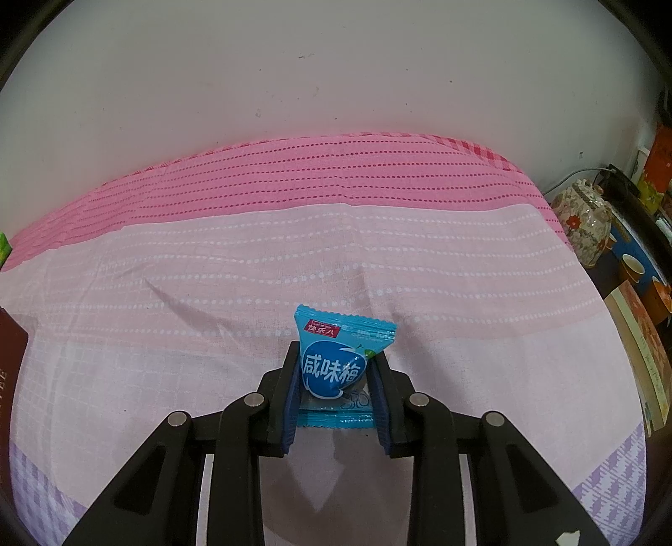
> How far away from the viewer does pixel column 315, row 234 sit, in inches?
About 7.3 inches
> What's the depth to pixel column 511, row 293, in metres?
About 0.154 metres
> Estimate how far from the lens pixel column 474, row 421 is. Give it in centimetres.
About 6.9 centimetres
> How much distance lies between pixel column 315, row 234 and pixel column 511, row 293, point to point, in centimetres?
About 15.0 centimetres
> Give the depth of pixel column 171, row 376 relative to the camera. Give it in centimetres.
About 11.5 centimetres
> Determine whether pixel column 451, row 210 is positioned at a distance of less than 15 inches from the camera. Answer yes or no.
Yes
